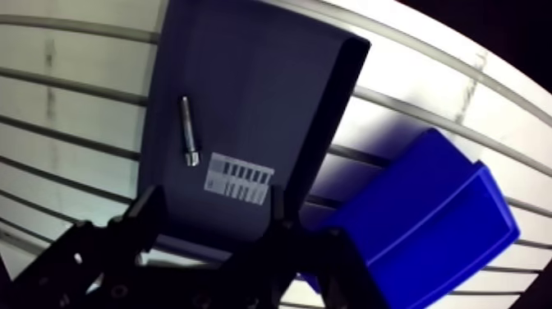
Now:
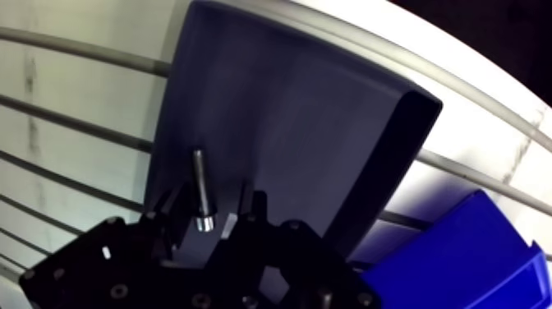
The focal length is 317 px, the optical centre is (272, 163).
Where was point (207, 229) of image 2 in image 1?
[194, 163]
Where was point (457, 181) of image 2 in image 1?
[410, 120]
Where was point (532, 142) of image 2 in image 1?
[478, 84]
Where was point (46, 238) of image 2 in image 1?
[57, 199]
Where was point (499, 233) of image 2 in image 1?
[448, 158]
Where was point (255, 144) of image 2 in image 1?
[229, 90]
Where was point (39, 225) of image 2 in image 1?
[51, 187]
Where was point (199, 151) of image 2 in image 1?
[185, 97]
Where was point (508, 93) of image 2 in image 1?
[444, 39]
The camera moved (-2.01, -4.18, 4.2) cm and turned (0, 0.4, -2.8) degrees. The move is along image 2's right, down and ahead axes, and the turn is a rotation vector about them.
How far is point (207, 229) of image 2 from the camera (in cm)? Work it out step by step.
Same point in image 1: (194, 163)
Lens distortion: small
With the camera's turn undone = (194, 163) rotated by (0, -0.4, 2.8) degrees = (192, 159)
Parallax in y = 159 − 229 = -70 px
Pixels from centre = 159 − 163 = -4 px
Depth = (focal length × move down − pixels from centre × move ahead) ÷ parallax = (317 × (-4.18) − (-4) × 4.2) ÷ (-70) = (-1325.06 − (-16.8)) ÷ (-70) = -1308.26 ÷ (-70) = 18.7 cm
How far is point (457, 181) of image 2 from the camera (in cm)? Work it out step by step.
Same point in image 1: (410, 120)
Lens distortion: too large to triangulate
Estimated depth ≈ 19.2 cm
